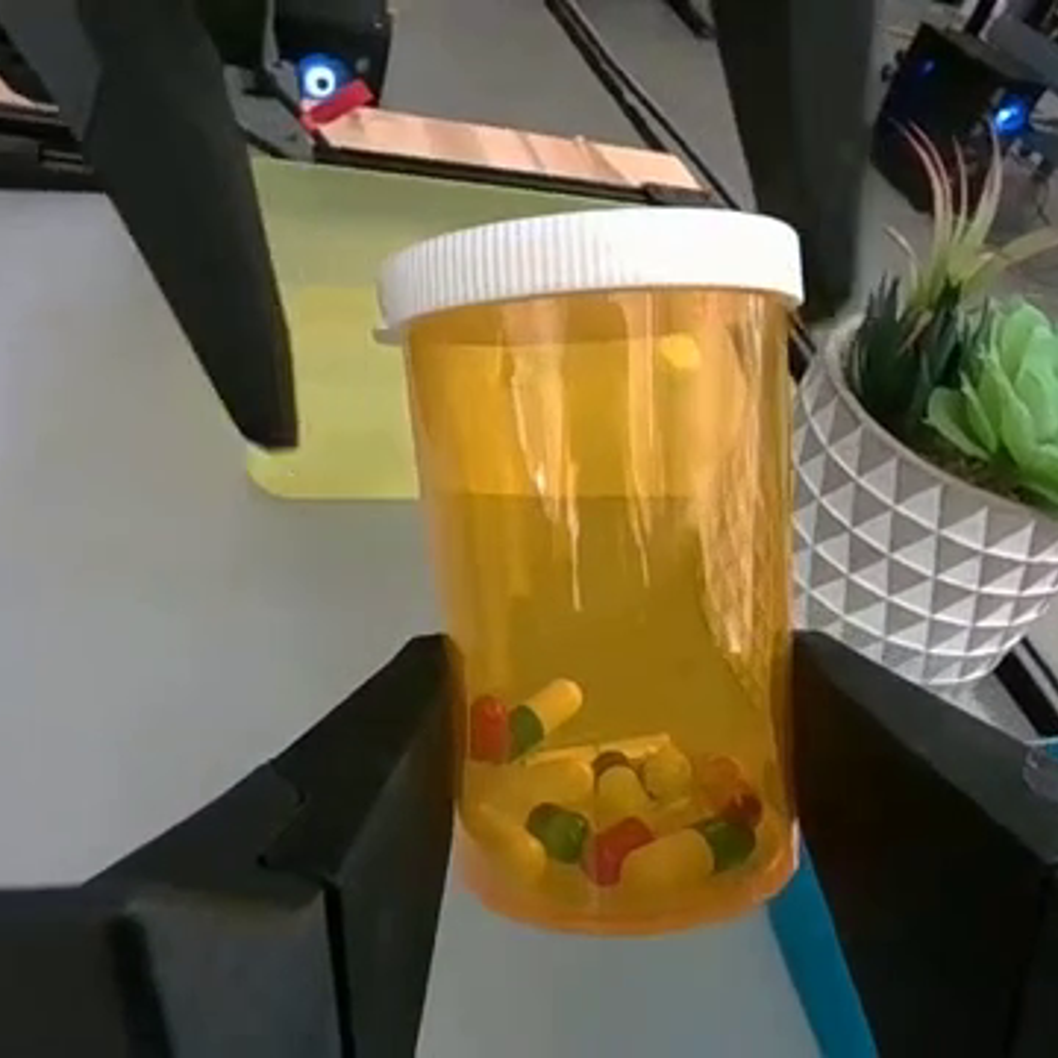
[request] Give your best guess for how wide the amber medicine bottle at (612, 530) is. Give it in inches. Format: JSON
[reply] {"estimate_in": 1.4}
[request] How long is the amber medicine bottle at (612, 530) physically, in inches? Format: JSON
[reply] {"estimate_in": 2.6}
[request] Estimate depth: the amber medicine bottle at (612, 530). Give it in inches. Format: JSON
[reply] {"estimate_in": 3.5}
